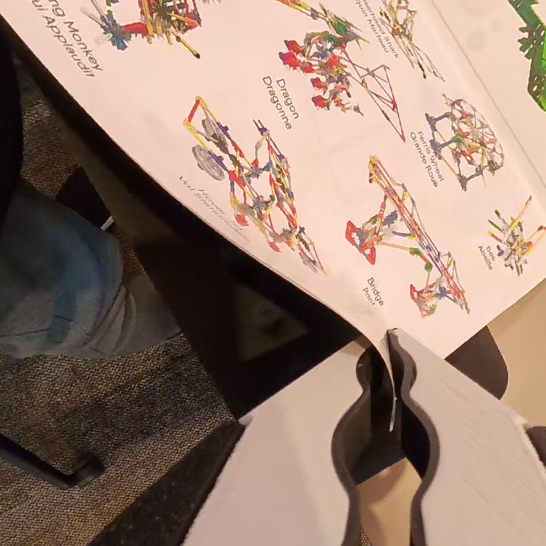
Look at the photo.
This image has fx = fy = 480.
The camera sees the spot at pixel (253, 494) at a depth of 7.7 cm.
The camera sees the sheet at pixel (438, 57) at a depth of 19.4 cm.
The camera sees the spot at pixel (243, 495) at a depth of 7.7 cm.
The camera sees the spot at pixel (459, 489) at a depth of 7.0 cm.
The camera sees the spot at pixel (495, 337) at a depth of 18.3 cm.
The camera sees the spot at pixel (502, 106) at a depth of 19.2 cm.
